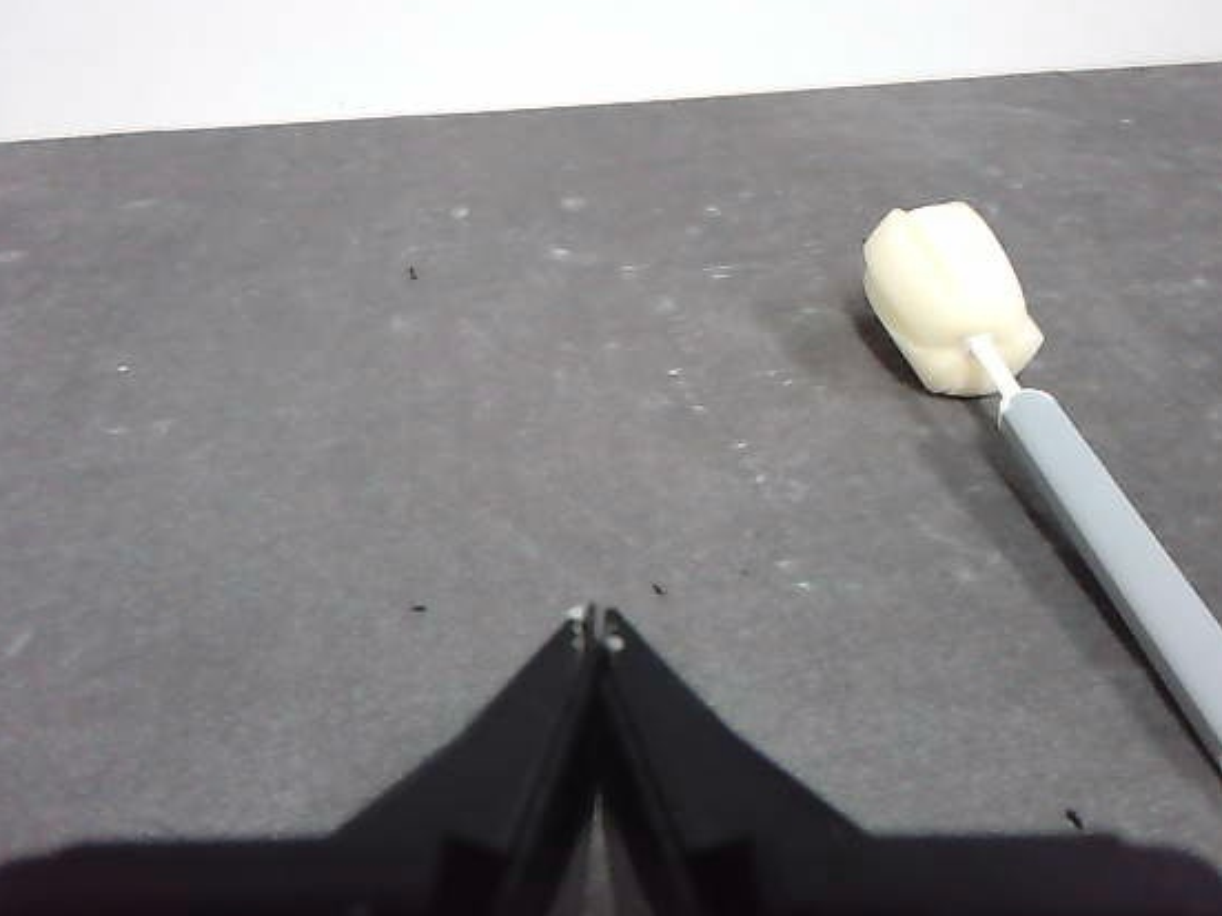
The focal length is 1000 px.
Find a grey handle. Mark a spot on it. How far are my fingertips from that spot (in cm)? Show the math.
Where the fingertips would meet: pixel (595, 644), depth ≈ 13.3 cm
Grey handle: pixel (1207, 673), depth ≈ 25.8 cm
Forward = object depth − fingertip depth = 25.8 − 13.3 = 12.5 cm
Right of the fingertips ≈ 15.6 cm
Down from the fingertips ≈ 3.2 cm
Total distance = √(forward² + right² + down²) = √(12.5² + 15.6² + 3.2²) = 20.2 cm
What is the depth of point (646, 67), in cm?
73.4
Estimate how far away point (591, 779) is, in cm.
11.7
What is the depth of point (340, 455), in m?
0.369
